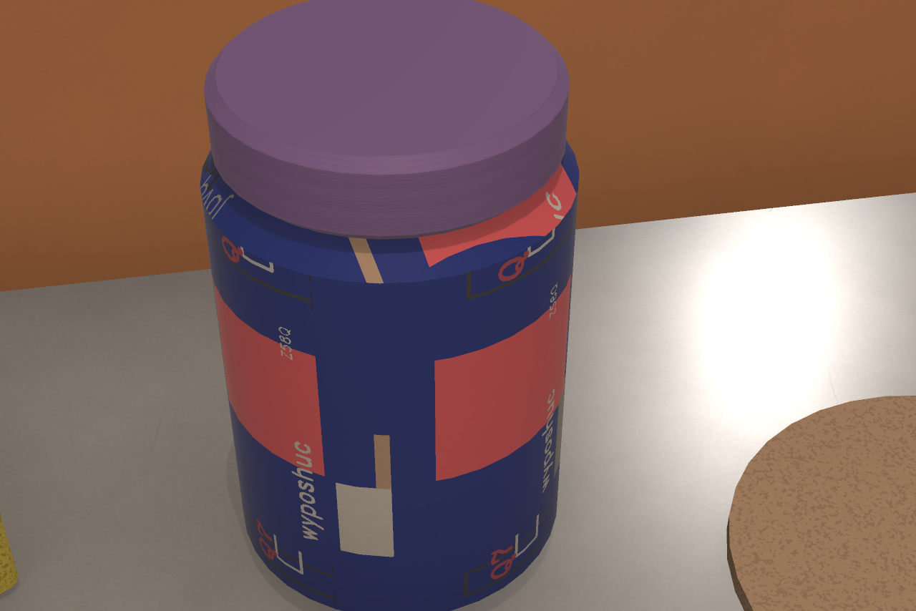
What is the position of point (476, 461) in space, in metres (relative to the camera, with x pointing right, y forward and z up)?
(0.003, 0.242, -0.027)

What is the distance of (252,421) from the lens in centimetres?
24.6

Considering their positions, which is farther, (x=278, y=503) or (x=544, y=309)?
(x=278, y=503)

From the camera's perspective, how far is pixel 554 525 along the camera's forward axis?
0.947 ft

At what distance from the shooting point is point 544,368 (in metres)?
0.243

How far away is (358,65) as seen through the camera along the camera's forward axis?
0.226 metres

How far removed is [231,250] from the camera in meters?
0.224

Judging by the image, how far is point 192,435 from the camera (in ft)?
1.016

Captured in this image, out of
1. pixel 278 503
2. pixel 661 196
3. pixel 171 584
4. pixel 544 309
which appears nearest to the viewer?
pixel 544 309

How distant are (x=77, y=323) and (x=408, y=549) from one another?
0.425 feet

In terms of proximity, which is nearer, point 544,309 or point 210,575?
point 544,309

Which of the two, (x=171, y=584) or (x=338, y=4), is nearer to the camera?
(x=338, y=4)

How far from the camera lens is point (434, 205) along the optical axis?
0.209 metres

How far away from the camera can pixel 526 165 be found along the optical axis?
0.215m

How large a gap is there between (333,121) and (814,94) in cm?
18.7

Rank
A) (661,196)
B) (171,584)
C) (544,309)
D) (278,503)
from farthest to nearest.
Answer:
(661,196), (171,584), (278,503), (544,309)

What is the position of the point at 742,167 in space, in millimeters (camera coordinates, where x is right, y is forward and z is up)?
(76, 371, 37)

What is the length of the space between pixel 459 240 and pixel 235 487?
4.17 inches

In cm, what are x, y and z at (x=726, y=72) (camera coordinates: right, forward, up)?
(6.8, 35.1, 5.9)

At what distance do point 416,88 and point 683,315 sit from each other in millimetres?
143

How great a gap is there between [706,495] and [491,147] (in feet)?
0.388

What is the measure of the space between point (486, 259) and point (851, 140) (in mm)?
189

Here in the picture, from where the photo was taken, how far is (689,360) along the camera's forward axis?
33.0cm
